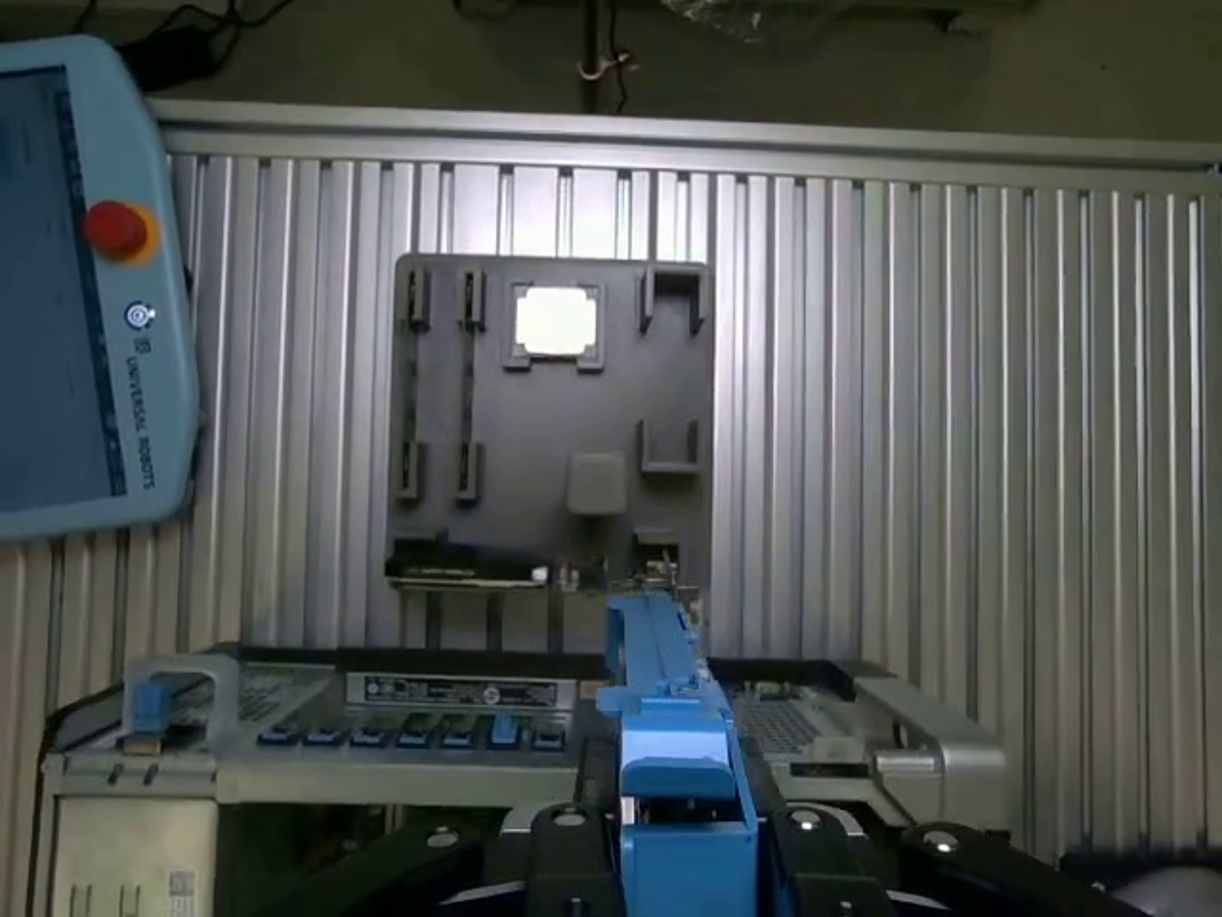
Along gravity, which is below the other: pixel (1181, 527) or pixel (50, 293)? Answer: Pixel (1181, 527)
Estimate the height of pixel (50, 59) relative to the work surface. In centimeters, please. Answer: Approx. 4.7 cm
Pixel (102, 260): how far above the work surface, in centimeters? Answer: Approx. 3.8 cm
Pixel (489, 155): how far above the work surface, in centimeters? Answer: Approx. 0.0 cm
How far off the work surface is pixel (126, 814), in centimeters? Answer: Approx. 16.1 cm
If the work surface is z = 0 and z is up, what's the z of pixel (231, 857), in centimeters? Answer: Approx. 14.5 cm
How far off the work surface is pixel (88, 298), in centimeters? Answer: Approx. 3.4 cm
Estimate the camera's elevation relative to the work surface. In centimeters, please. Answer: Approx. 48.9 cm
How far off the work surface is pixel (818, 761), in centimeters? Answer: Approx. 14.9 cm
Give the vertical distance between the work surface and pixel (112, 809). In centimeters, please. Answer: Approx. 16.1 cm
